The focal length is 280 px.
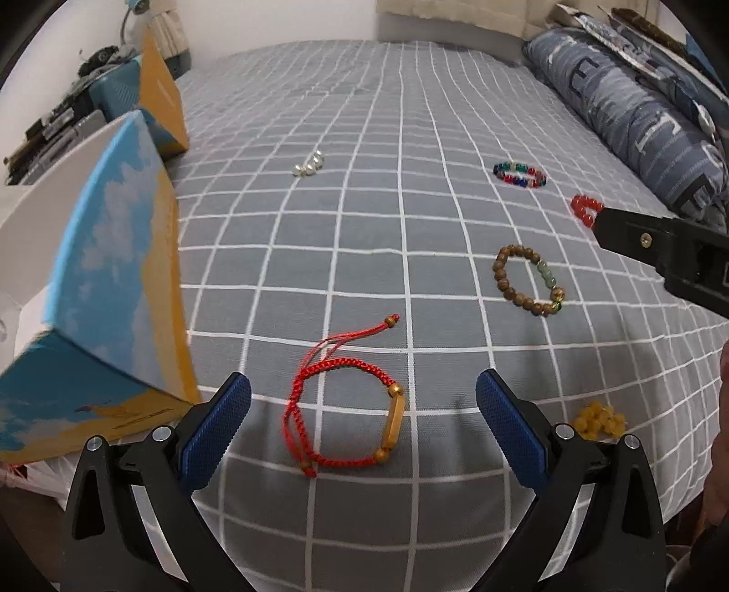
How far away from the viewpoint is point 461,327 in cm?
16.7

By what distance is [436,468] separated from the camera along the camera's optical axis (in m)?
0.119

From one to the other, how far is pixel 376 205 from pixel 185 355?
0.186 m

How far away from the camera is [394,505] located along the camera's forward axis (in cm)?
10.8

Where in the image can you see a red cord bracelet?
(346, 410)

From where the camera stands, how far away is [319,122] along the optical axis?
0.353 meters

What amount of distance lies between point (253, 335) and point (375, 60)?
901mm

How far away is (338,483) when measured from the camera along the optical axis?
116 millimetres

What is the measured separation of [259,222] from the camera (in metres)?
0.217

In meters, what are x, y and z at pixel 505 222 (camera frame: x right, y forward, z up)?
(0.127, 0.220, 0.069)

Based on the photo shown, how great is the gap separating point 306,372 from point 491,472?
11.7cm

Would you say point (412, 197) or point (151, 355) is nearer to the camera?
point (151, 355)

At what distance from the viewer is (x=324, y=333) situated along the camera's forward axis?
0.166 meters

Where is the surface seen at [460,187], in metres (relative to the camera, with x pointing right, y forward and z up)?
(0.096, 0.247, 0.109)

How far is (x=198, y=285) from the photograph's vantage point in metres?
0.188

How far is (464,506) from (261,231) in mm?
233

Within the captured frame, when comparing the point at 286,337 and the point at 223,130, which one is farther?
the point at 223,130

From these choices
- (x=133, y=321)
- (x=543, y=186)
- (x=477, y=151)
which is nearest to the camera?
(x=133, y=321)
